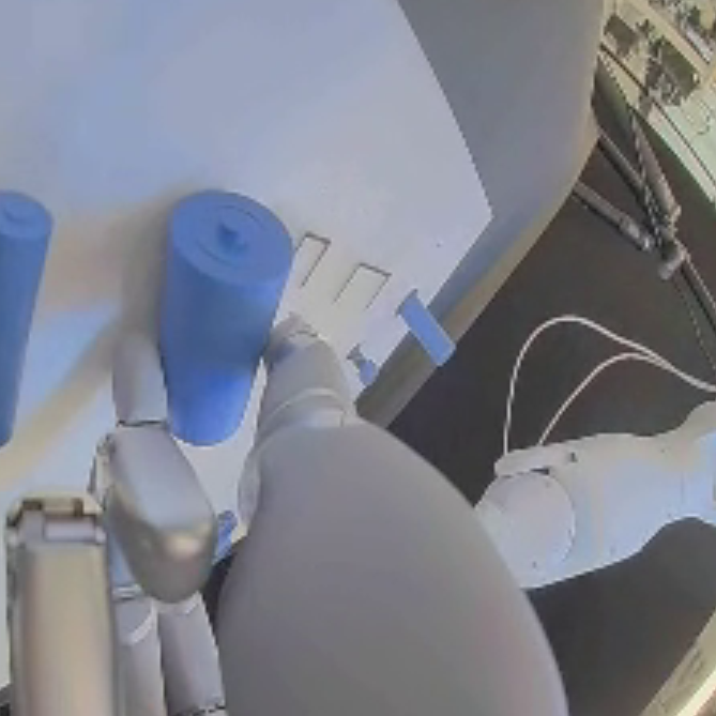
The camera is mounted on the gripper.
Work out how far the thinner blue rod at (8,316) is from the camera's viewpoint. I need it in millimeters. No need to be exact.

Approximately 64 millimetres

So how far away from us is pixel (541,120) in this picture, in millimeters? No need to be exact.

Approximately 333 millimetres

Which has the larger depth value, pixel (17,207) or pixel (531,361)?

Pixel (531,361)

